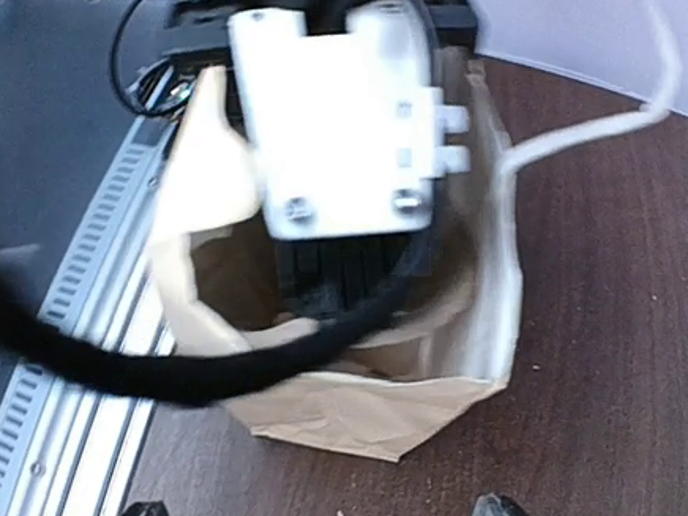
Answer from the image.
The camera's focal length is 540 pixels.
[INFO] estimated depth of the spot at (453,489): 36.9 centimeters.
[INFO] the spot at (379,269) distance from viewpoint: 13.1 centimeters.
[INFO] the spot at (549,300) distance from lens: 44.7 centimeters.
[INFO] 3D distance between the spot at (43,79) and the spot at (549,300): 59.1 centimeters.
[INFO] nearer the camera, the spot at (258,35) or the spot at (560,218): The spot at (258,35).
